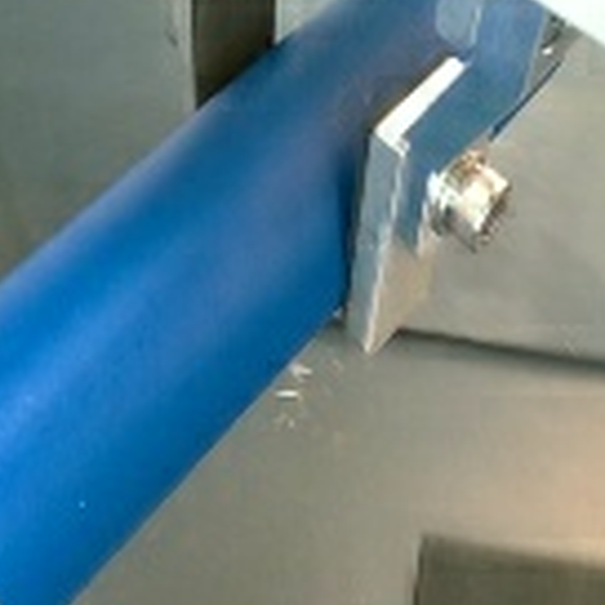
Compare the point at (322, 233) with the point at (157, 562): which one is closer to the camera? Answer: the point at (322, 233)
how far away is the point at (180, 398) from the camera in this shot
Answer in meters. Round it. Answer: 0.12 m
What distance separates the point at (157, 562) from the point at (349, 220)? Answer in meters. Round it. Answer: 0.26 m
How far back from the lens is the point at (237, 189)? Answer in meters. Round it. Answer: 0.13 m
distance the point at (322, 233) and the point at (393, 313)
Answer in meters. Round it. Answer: 0.02 m
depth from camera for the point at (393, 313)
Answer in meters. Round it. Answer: 0.14 m
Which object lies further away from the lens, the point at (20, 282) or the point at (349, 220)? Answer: the point at (349, 220)
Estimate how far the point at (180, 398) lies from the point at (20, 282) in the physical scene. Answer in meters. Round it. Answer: 0.03 m
